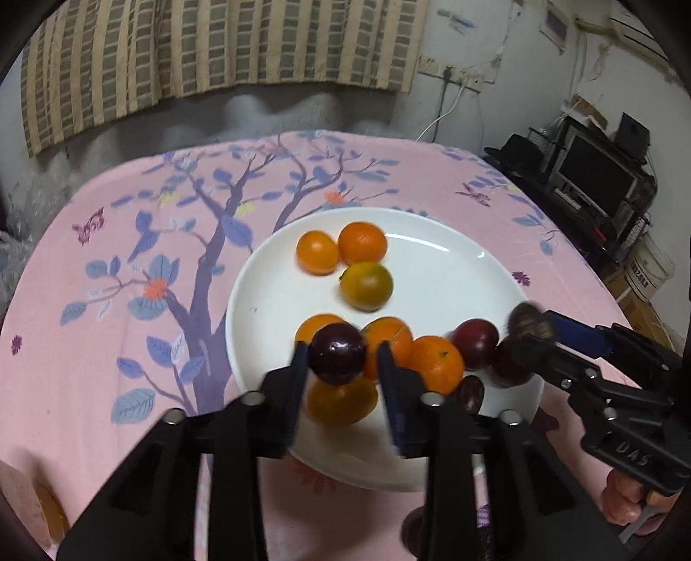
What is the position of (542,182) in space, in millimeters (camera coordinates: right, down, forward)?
(841, -425, 816)

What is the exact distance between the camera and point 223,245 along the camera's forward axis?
24.4 cm

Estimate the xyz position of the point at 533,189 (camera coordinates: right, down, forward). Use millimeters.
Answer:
(795, -394, 838)

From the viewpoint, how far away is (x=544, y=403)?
168mm

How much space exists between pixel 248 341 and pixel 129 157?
3.144ft

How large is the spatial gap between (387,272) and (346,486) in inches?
6.18

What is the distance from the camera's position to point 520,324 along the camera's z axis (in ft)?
0.41

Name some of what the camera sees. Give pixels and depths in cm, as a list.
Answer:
- oranges [362,243]: 22.5 cm
- cherry [338,354]: 10.9 cm
- plate [259,276]: 20.1 cm

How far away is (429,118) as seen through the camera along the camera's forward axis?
2.913 feet

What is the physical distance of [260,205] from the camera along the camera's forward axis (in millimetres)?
290

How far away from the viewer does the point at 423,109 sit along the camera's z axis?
85.2 centimetres

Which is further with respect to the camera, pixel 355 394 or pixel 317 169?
pixel 317 169

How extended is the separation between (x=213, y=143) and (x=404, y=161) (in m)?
0.68

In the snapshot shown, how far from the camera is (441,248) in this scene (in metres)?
0.27

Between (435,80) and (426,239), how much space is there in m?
0.94

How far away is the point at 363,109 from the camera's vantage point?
0.81 metres

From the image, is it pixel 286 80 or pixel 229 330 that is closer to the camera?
pixel 229 330
